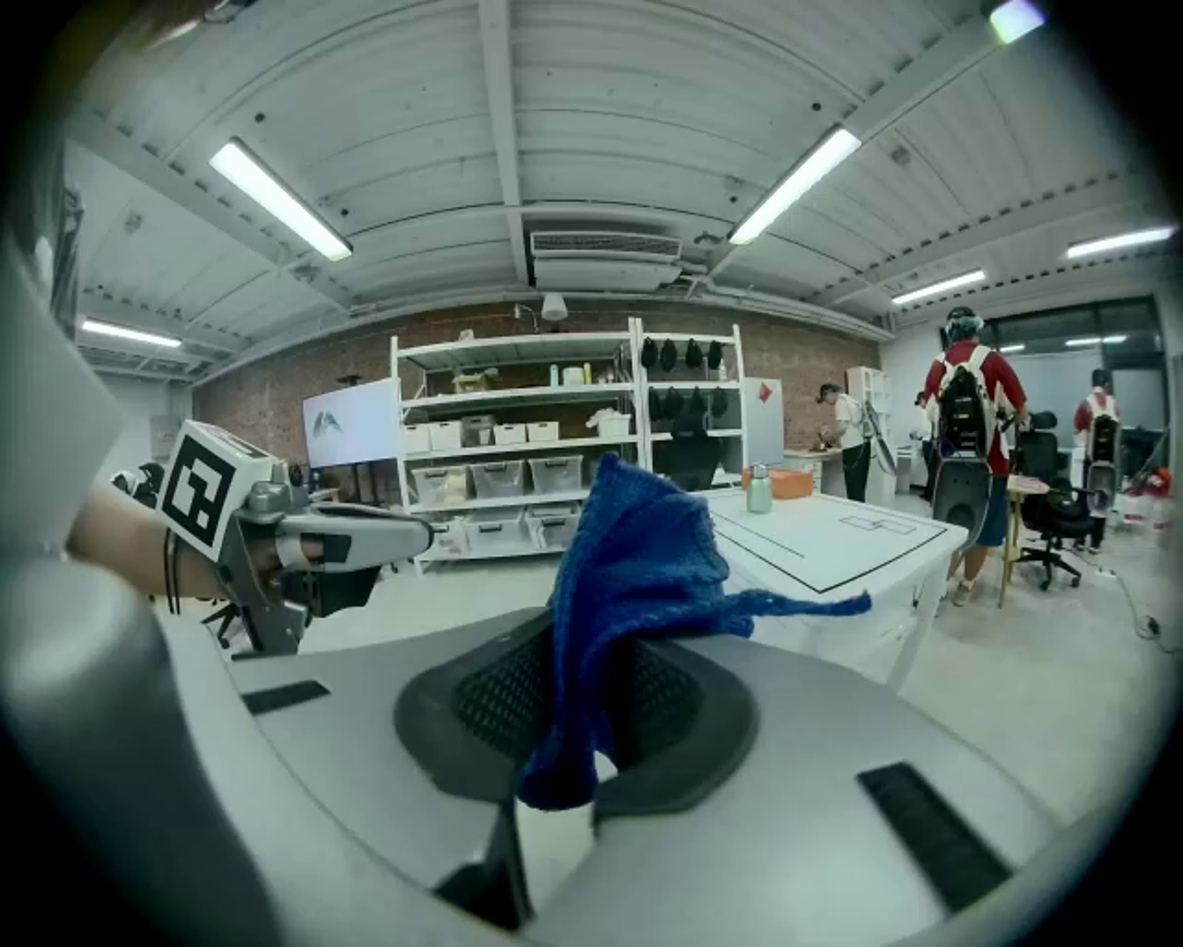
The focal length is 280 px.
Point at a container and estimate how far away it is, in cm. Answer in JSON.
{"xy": [503, 478], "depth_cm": 220.9}
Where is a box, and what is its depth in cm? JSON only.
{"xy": [540, 431], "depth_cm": 217.1}
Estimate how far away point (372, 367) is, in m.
2.564
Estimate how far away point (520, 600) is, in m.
1.813
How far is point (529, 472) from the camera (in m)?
2.306
